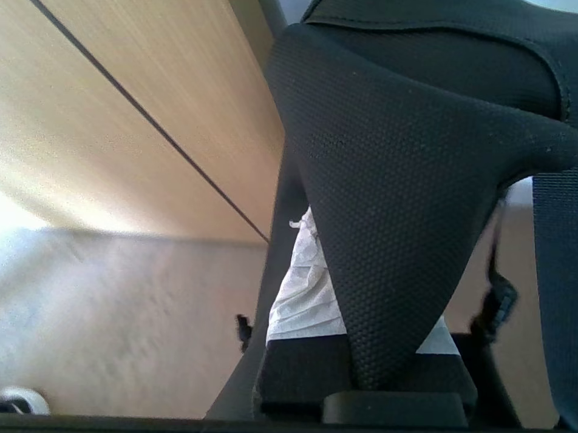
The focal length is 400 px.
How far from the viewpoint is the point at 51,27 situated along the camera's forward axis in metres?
0.336

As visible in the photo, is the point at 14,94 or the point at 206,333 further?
the point at 206,333

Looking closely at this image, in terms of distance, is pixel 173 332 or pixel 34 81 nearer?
pixel 34 81

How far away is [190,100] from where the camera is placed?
390 mm

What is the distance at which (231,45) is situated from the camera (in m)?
0.314

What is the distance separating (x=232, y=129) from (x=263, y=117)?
47mm

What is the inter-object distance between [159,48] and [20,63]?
0.520 ft

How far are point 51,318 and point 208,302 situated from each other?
0.374m

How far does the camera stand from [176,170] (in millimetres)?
536

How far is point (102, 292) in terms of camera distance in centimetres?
85.7

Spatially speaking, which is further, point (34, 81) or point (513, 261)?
point (513, 261)

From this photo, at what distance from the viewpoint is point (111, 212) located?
757 millimetres

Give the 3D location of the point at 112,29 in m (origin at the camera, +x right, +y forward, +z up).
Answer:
(-0.141, 0.325, 0.150)

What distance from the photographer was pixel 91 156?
0.545 meters

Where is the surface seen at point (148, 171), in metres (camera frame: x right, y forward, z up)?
(-0.193, 0.557, 0.061)

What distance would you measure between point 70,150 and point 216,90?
0.288 metres

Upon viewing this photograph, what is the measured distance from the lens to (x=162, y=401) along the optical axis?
727 millimetres

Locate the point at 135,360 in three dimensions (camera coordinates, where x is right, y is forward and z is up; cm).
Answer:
(-29.5, 77.3, -27.9)

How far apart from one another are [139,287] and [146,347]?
0.125 metres

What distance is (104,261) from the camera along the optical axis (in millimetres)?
887

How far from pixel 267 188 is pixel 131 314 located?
1.525ft
